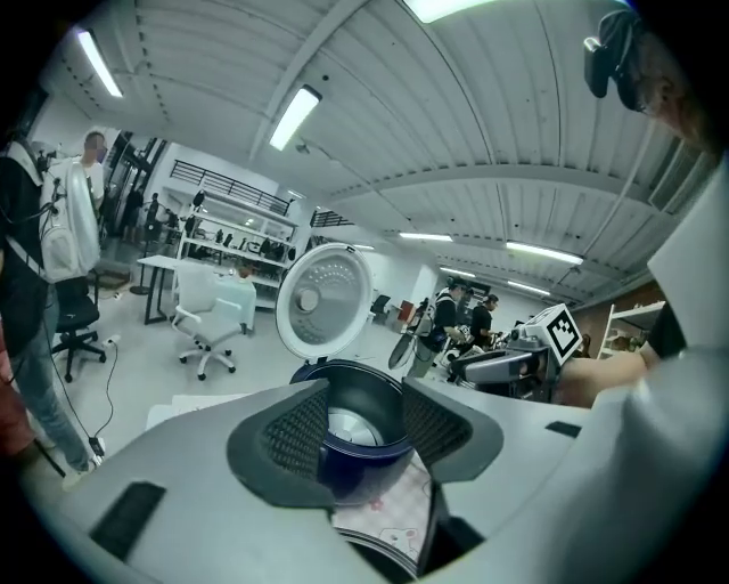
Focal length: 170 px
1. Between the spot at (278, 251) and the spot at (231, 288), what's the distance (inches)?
53.5 in
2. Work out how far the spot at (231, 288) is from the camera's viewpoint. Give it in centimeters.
175.6 cm
